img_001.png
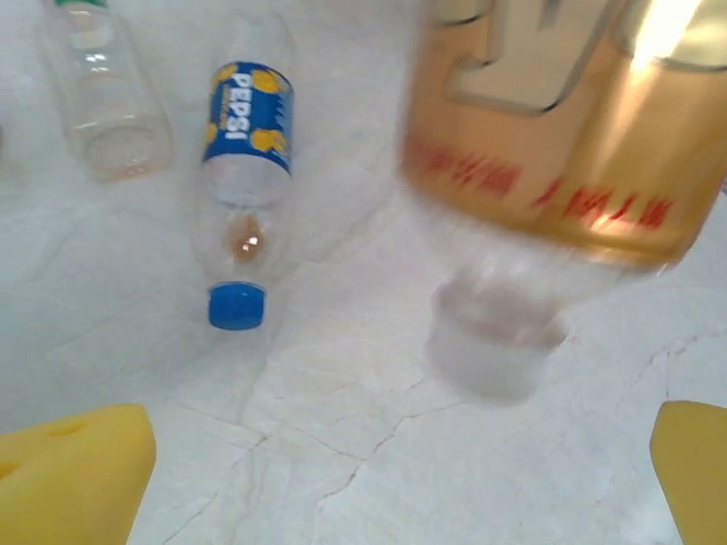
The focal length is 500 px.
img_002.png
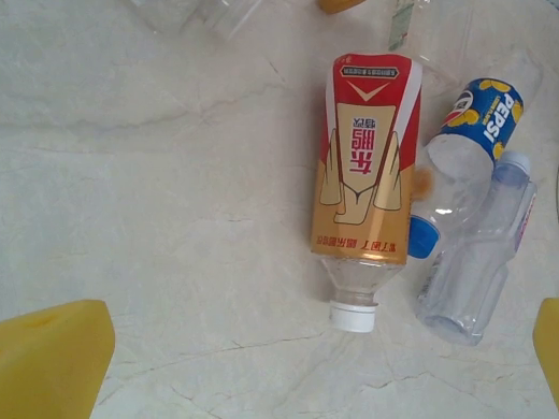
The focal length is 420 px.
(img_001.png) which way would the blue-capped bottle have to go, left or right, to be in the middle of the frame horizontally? right
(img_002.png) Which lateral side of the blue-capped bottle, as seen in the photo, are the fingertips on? left
